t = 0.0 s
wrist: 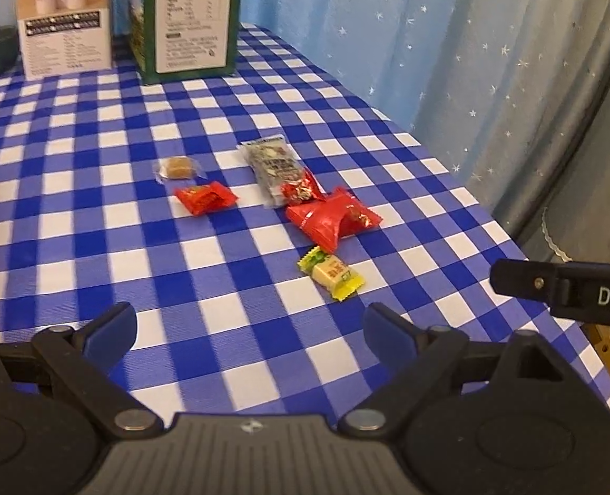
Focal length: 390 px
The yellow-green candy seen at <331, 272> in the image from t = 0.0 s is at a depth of 11 inches.
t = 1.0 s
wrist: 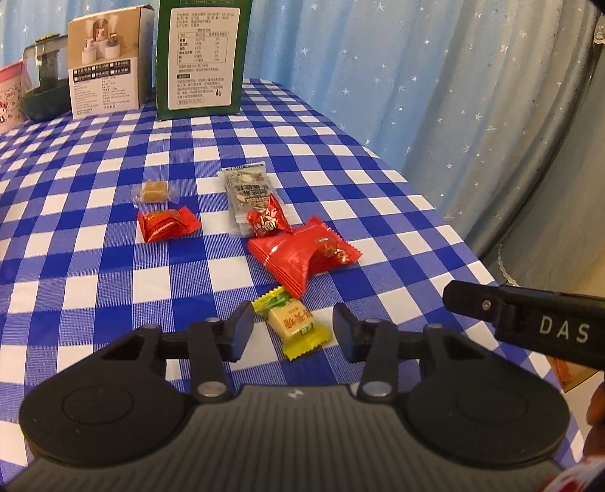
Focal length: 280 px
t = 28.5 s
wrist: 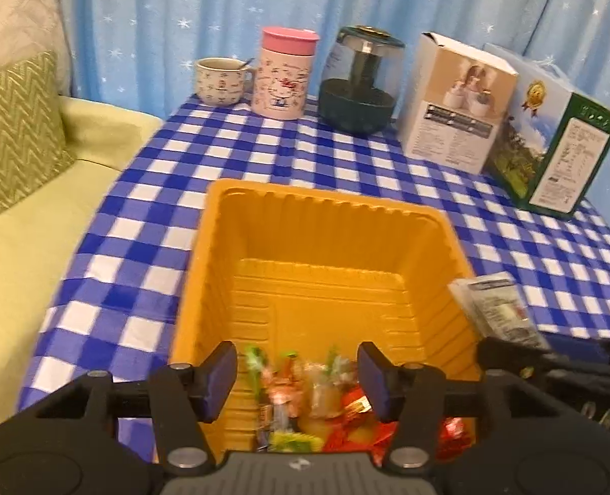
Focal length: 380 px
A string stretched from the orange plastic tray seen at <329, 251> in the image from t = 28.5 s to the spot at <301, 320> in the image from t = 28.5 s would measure 3 inches.
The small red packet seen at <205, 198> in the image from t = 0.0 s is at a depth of 12 inches.
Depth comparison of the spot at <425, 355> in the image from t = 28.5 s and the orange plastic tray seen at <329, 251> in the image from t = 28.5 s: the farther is the orange plastic tray seen at <329, 251> in the image from t = 28.5 s.
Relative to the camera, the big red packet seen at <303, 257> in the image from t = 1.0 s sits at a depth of 7 inches.
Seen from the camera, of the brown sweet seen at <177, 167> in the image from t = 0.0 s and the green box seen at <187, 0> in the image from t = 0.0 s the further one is the green box.
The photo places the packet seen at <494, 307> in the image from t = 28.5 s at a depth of 7 inches.
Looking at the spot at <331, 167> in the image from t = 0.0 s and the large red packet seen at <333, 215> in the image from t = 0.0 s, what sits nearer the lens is the large red packet seen at <333, 215> in the image from t = 0.0 s.
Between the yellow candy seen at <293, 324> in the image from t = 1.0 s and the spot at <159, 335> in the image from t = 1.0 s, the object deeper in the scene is the yellow candy seen at <293, 324> in the image from t = 1.0 s.
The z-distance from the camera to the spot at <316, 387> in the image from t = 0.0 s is 9 inches.
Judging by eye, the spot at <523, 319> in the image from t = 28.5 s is 7 inches from the camera.
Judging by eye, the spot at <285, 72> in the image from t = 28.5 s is 21 inches from the camera.
